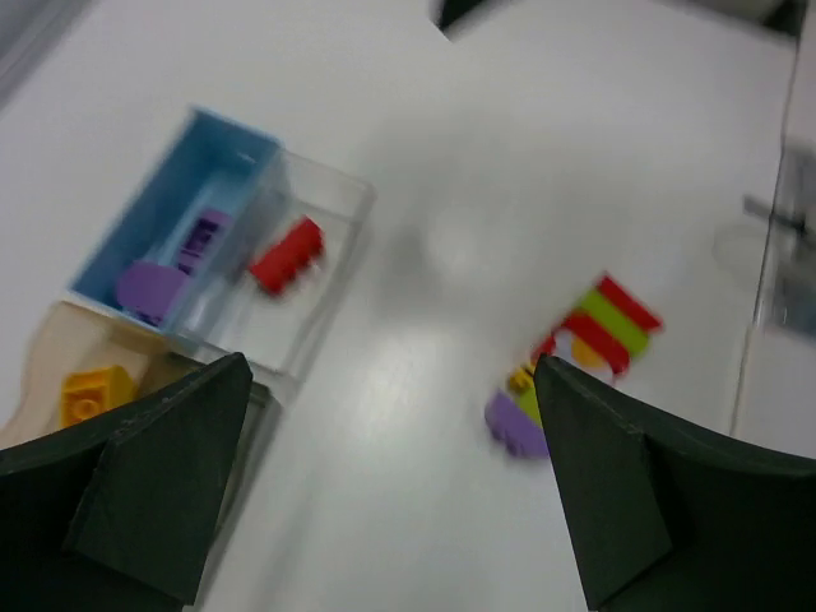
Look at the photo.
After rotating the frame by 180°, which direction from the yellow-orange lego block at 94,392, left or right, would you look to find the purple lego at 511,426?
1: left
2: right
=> 1
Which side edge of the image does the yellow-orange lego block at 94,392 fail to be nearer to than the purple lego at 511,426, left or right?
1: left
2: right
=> 2
